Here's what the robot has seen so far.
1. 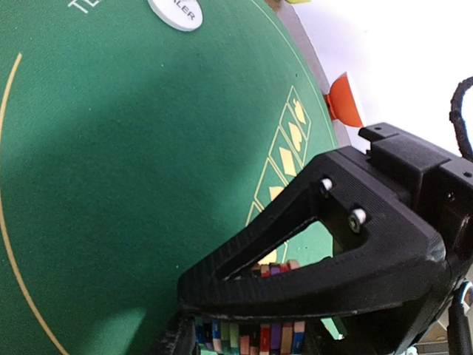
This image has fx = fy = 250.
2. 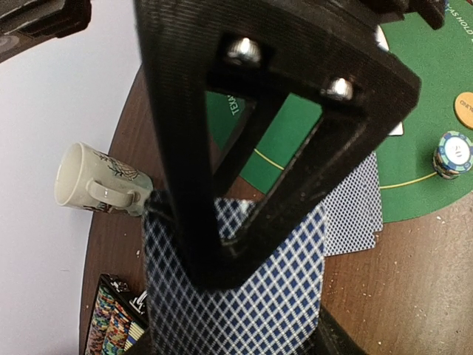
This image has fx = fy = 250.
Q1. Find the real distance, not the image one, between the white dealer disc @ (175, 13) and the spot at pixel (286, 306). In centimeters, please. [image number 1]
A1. Around 16.3 cm

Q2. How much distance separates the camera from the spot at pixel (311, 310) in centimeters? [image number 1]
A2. Around 6.1 cm

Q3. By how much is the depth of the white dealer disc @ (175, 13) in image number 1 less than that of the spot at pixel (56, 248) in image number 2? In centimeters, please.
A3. 26.5 cm

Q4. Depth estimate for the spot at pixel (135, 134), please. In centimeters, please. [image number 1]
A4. Around 9.9 cm

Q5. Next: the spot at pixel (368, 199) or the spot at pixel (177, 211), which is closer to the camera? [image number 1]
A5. The spot at pixel (368, 199)

